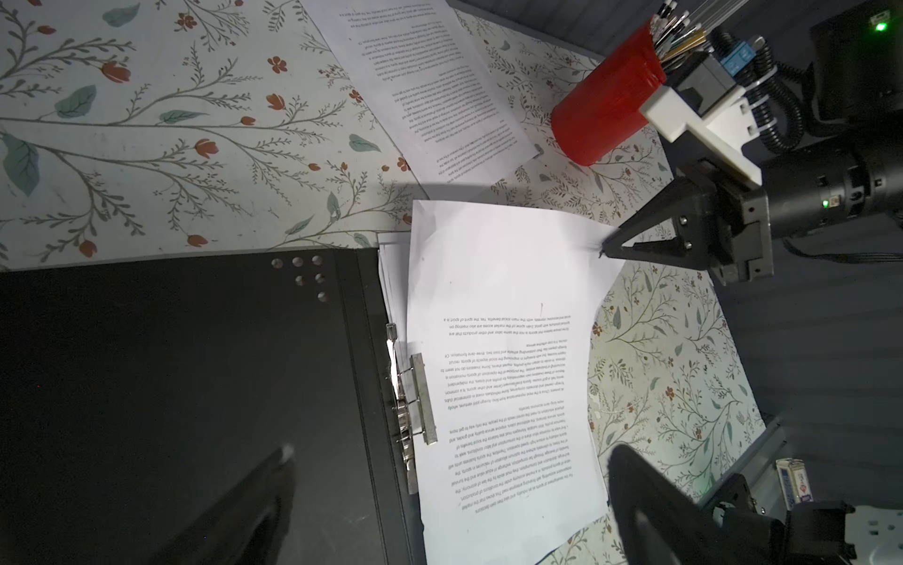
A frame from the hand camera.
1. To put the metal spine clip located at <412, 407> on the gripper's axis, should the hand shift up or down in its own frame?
down
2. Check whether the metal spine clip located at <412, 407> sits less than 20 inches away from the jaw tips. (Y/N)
Y
